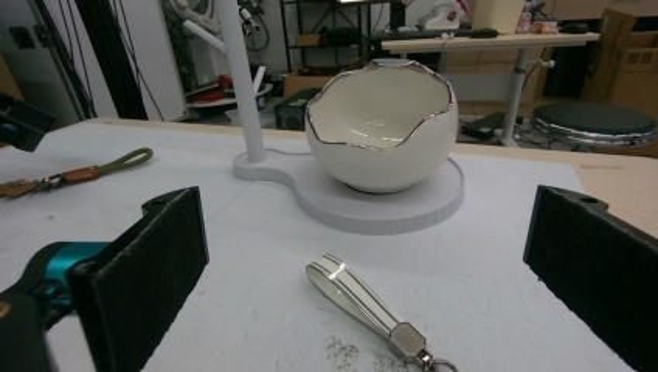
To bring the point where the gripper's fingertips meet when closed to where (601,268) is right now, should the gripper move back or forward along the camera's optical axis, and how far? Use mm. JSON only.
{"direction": "back", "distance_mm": 45}

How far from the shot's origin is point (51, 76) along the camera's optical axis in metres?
1.770

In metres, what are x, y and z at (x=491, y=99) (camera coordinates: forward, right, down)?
(2.147, 1.044, -0.556)

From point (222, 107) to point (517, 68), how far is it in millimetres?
2118

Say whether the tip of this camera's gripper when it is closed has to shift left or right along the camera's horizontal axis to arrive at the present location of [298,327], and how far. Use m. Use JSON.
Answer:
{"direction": "left", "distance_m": 0.027}

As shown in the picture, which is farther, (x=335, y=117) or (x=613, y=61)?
(x=613, y=61)

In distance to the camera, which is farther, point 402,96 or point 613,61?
point 613,61

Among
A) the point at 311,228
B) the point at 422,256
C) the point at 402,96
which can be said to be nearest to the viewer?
the point at 422,256

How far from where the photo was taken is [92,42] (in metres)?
1.270

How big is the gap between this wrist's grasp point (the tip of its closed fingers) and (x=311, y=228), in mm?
182

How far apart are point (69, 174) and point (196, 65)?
2.739 m

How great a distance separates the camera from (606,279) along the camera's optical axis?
0.066 metres

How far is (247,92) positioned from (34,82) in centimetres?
218.3

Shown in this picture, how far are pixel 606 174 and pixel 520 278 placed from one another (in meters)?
0.240

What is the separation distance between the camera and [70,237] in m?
0.304

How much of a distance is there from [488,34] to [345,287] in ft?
4.621

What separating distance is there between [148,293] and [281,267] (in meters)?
0.190

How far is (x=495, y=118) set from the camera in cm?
208.3

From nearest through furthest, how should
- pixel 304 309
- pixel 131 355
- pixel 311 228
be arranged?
pixel 131 355, pixel 304 309, pixel 311 228

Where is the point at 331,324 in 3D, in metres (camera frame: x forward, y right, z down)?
(0.205, 0.002, 0.084)

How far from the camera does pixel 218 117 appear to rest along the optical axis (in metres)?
2.773

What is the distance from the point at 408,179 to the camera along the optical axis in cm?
28.1

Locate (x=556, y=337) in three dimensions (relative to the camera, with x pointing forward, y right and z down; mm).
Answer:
(186, 127, 84)

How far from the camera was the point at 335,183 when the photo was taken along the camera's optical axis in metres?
0.328

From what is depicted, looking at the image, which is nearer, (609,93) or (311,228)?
(311,228)

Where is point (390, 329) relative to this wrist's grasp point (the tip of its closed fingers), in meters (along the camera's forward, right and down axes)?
(0.075, 0.026, 0.071)

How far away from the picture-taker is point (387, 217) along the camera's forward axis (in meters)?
0.275
